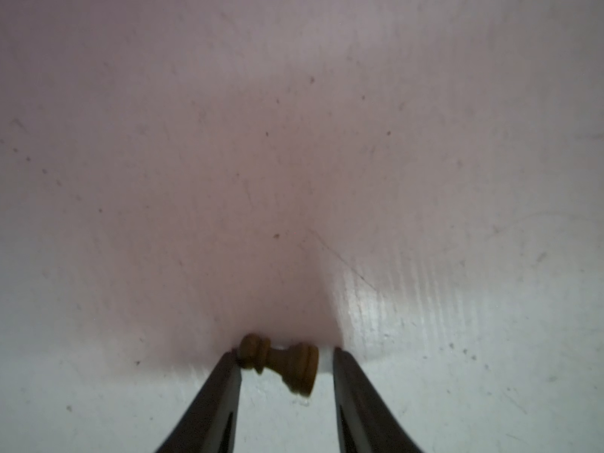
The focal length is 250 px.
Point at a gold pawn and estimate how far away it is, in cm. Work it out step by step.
Pixel: (295, 362)
Endpoints: (237, 351), (316, 372)
Span in pixels = sqrt((316 - 237)^2 + (372 - 351)^2) = 82 px
True span: about 2.9 cm
Depth = focal length * true span / span in pixels = 250 * 2.9 / 82 = 8.8 cm
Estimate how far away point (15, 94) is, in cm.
7.0
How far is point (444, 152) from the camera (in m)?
0.08
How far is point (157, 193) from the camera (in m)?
0.08
